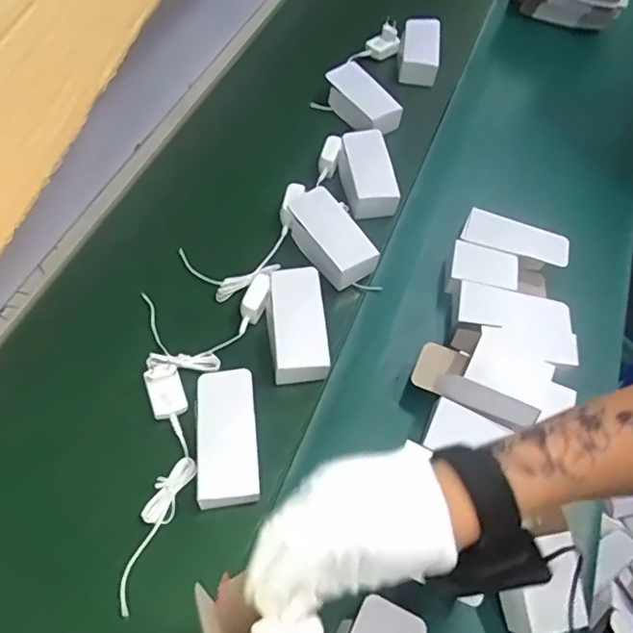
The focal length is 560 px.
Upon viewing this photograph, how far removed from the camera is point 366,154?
86.3 centimetres

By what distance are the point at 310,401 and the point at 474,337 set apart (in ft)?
0.701

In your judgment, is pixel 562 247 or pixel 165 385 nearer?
pixel 165 385

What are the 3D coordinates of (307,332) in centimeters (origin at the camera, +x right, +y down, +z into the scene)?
(-1.2, 2.0, 71.4)

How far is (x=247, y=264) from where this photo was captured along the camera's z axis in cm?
80.6

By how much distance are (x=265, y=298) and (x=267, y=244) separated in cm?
11.3

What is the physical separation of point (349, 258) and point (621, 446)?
1.534ft

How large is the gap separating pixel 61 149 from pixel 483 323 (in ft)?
1.761

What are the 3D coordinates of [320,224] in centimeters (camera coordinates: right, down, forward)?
(0.6, -12.8, 78.3)

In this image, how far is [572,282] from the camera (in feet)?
2.545

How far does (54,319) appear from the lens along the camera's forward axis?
0.688 m

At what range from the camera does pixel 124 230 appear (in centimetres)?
79.1

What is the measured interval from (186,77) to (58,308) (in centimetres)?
55.6

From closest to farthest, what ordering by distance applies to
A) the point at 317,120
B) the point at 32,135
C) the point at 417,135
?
1. the point at 32,135
2. the point at 317,120
3. the point at 417,135

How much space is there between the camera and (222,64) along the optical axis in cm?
98.1

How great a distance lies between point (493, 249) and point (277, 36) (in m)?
0.518

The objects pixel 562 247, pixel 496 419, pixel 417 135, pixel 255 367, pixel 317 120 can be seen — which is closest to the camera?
pixel 496 419

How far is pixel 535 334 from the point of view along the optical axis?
0.684 metres

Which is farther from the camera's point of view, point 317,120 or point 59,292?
point 317,120

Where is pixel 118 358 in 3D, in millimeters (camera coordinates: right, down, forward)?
(-241, 51, 685)

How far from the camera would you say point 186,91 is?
101.1cm

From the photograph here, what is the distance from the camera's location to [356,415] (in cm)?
70.1
